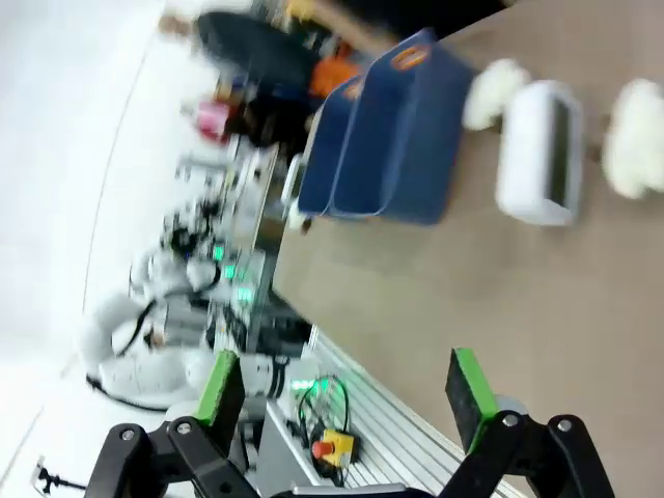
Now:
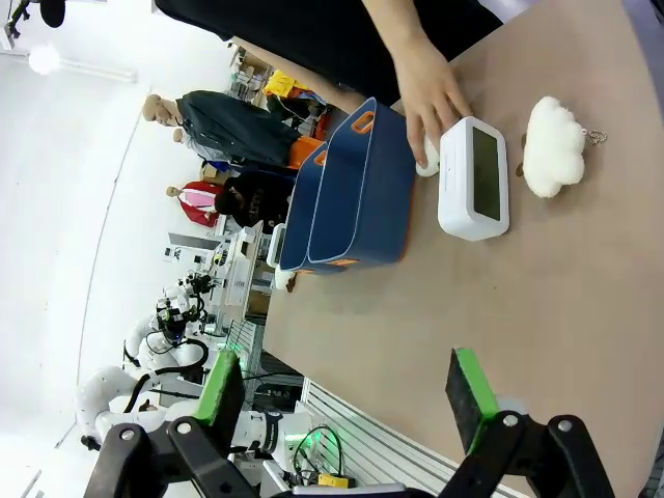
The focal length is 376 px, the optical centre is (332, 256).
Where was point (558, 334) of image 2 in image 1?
[615, 356]
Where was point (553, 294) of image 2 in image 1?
[617, 309]
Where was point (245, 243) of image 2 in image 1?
[258, 171]
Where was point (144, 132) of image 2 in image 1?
[159, 48]
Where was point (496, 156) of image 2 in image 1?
[569, 132]
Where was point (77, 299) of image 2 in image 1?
[84, 222]
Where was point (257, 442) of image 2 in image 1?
[262, 392]
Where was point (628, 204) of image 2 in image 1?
out of view
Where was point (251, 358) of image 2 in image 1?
[259, 290]
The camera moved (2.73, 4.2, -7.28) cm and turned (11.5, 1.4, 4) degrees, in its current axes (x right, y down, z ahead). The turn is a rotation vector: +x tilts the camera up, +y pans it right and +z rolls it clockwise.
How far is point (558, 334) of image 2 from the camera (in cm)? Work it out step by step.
Same point in image 1: (615, 356)
Lens distortion: too large to triangulate
Depth by eye: about 30.3 cm
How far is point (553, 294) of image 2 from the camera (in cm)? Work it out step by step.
Same point in image 1: (617, 309)
Lens distortion: too large to triangulate
Depth by eye: about 31.9 cm
